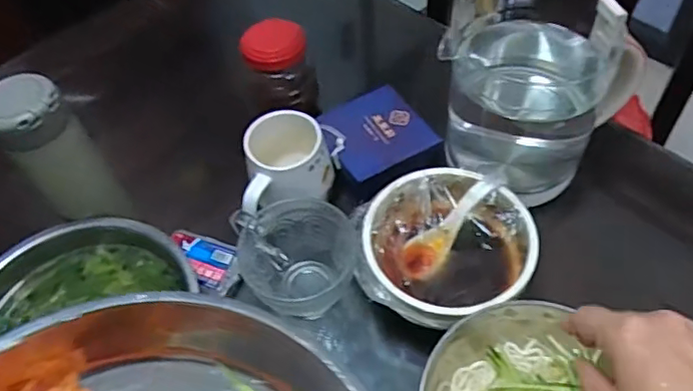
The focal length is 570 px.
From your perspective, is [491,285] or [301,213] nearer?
[491,285]

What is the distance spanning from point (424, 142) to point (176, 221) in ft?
2.95

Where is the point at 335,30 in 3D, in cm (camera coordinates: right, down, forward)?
(-3.1, -48.3, 168.2)

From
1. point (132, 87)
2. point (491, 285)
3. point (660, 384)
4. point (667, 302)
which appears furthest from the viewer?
point (132, 87)

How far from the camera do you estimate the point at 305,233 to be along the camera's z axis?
22.38 inches

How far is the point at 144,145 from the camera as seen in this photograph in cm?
123.4

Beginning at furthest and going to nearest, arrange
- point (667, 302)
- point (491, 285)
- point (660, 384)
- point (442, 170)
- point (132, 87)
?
point (132, 87)
point (667, 302)
point (442, 170)
point (491, 285)
point (660, 384)

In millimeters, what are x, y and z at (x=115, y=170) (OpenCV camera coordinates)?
(-479, -51, 1190)

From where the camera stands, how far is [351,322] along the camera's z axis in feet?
1.93

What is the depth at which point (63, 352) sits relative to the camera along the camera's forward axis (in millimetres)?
391

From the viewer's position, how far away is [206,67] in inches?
49.77

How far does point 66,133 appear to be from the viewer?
1.594 ft

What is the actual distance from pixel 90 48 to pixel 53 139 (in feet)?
2.12

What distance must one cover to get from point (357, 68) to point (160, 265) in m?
1.52

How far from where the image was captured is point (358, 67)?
1980 millimetres

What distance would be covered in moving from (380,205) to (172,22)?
814 millimetres

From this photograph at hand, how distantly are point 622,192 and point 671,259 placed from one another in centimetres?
8.8

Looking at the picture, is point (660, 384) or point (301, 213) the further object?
point (301, 213)

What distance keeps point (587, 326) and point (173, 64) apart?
1.06 m

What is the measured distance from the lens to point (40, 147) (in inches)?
18.69

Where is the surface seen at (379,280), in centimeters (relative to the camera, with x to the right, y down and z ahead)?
(2.8, 7.3, 49.5)

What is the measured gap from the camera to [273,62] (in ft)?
2.10

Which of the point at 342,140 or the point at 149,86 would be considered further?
the point at 149,86
